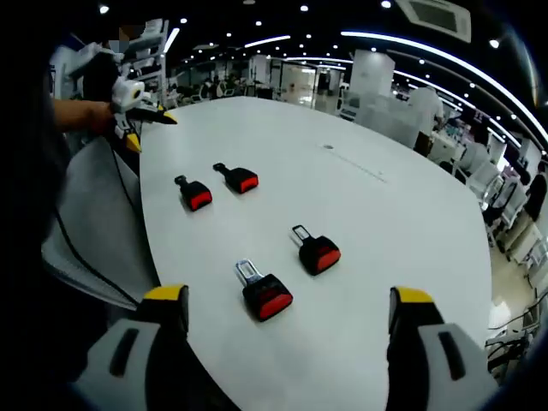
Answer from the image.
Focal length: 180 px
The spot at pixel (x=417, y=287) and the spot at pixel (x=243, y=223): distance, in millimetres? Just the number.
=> 343
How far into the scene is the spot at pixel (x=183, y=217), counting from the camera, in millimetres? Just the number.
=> 298
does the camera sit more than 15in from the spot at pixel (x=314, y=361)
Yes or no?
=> No
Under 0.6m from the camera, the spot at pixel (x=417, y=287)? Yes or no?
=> Yes
